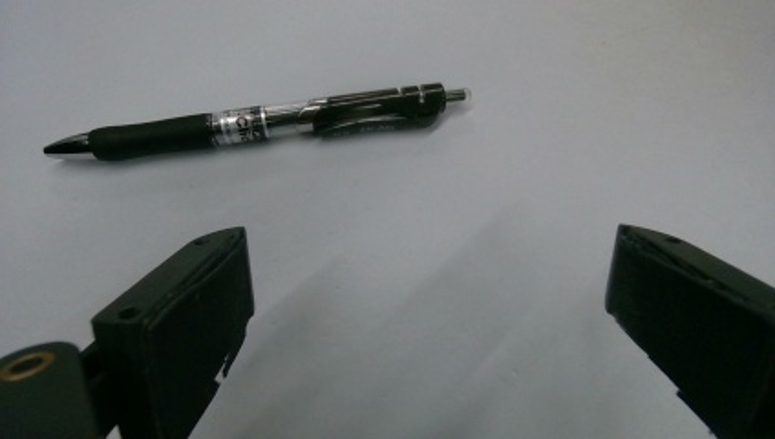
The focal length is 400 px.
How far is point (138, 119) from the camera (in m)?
0.15
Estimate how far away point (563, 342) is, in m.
0.12
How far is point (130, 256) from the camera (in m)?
0.13
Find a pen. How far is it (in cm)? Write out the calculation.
Location: (403, 107)
Endpoints: (46, 147), (447, 103)
Size in pixels = √((447 - 46)² + (147 - 103)²) = 403 px
Actual size ≈ 14.0 cm
Distance from the camera = focal length × actual size / size in pixels = 400 × 14.0 / 403 = 13.9 cm
